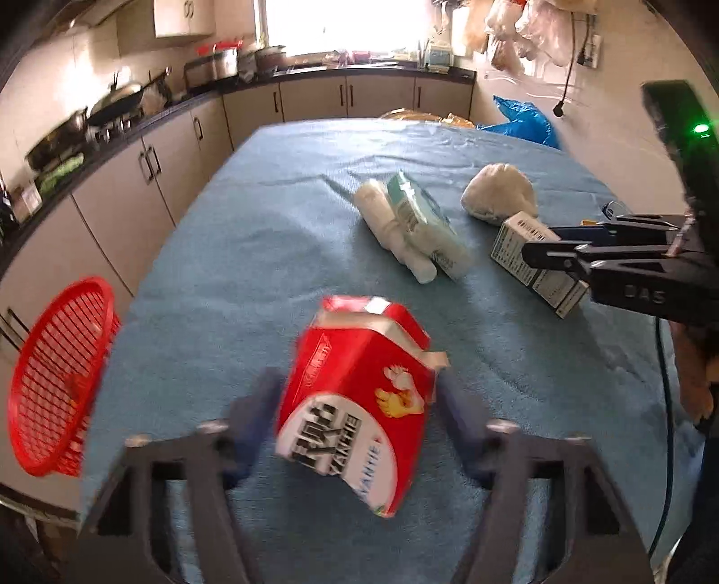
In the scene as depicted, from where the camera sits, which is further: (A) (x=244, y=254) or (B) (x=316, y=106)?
(B) (x=316, y=106)

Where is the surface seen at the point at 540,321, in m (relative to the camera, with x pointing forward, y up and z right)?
(0.156, -0.016, 0.124)

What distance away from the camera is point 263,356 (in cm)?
14.1

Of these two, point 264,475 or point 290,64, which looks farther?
point 290,64

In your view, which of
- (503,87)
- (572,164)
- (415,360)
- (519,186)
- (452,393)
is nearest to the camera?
(452,393)

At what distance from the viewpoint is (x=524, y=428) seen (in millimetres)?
113

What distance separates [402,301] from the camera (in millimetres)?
167

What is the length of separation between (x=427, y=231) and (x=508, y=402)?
0.346ft

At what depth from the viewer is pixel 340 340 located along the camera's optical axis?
11.0 centimetres

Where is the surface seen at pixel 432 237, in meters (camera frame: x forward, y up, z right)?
(0.152, 0.035, 0.043)

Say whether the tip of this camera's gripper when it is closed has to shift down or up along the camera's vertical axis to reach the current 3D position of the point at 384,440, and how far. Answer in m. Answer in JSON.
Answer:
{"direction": "down", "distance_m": 0.019}

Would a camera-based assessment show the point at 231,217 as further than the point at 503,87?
No

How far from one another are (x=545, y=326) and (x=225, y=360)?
0.657 ft

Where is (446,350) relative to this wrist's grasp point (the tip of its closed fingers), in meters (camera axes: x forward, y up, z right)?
(0.014, 0.006, 0.049)

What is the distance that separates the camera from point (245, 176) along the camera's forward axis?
0.958 feet

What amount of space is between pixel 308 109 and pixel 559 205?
1.48 metres

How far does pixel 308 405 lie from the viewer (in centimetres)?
9.1

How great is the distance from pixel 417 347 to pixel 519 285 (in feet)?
0.36

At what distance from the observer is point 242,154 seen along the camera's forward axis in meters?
0.35

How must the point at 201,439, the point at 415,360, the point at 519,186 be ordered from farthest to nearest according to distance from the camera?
the point at 519,186 > the point at 415,360 > the point at 201,439

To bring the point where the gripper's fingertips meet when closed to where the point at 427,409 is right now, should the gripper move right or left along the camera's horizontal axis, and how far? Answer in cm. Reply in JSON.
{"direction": "right", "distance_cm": 3.2}

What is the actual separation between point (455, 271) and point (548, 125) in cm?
88.3

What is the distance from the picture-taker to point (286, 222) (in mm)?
223

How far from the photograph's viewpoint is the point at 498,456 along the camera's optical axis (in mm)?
61

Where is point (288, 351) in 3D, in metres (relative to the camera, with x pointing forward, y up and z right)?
(0.143, -0.029, -0.037)

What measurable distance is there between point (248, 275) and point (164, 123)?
1.17 metres

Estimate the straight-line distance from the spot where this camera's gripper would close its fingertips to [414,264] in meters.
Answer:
0.08
